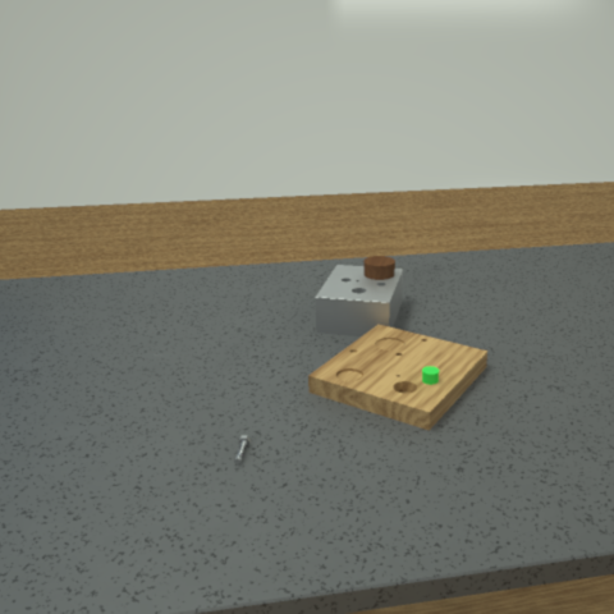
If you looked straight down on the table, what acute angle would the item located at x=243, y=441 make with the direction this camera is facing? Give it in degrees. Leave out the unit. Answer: 7
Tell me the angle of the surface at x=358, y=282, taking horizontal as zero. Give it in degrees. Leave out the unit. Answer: 2
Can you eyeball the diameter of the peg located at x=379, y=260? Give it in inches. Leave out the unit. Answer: 2.1
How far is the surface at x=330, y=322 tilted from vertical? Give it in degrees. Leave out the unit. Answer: 0
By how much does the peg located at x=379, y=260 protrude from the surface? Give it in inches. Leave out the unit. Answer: 1.0
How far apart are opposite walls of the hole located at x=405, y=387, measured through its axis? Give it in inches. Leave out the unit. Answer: 1.2
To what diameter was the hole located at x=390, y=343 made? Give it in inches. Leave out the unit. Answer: 1.7
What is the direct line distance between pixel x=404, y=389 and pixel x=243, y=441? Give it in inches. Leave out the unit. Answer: 9.0
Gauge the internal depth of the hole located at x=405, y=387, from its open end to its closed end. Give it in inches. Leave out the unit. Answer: 0.6
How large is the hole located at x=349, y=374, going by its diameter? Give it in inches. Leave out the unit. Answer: 1.5
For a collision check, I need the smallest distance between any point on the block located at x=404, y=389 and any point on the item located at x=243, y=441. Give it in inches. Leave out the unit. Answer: 5.4
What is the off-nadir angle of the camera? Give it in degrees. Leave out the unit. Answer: 67
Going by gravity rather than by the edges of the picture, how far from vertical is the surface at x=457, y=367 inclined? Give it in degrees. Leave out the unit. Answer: 90
